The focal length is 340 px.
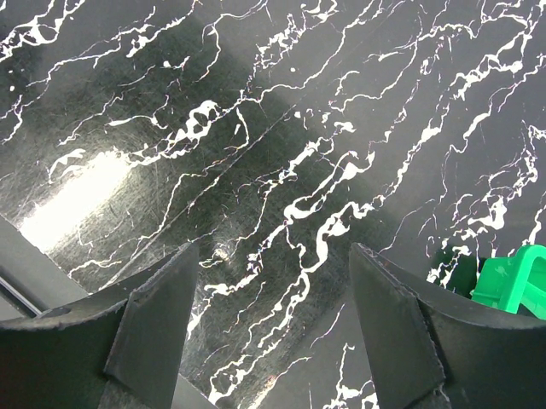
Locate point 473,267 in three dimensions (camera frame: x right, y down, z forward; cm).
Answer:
(22.1, 6.6, 37.2)

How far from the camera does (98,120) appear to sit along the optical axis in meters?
0.302

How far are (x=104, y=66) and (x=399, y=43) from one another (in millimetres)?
316

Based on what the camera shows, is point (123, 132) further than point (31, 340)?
Yes

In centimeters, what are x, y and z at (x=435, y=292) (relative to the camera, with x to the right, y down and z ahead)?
(4.3, 2.3, 9.0)

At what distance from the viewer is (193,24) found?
0.330 m

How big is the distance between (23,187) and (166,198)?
0.389 ft

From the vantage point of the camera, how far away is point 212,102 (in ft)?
1.071

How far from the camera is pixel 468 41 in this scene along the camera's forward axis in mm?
404

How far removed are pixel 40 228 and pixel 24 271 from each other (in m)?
0.038

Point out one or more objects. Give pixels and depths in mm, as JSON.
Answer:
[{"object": "mat", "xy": [256, 128], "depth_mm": 333}]

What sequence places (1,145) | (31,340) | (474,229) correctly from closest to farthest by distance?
1. (31,340)
2. (1,145)
3. (474,229)

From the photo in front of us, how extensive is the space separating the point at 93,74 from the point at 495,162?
0.443 metres

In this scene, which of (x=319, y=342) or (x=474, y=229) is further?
(x=474, y=229)

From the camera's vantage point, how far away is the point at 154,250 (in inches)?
11.86

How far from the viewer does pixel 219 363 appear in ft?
0.996

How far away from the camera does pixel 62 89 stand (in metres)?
0.298

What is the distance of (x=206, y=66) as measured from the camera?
0.329 meters
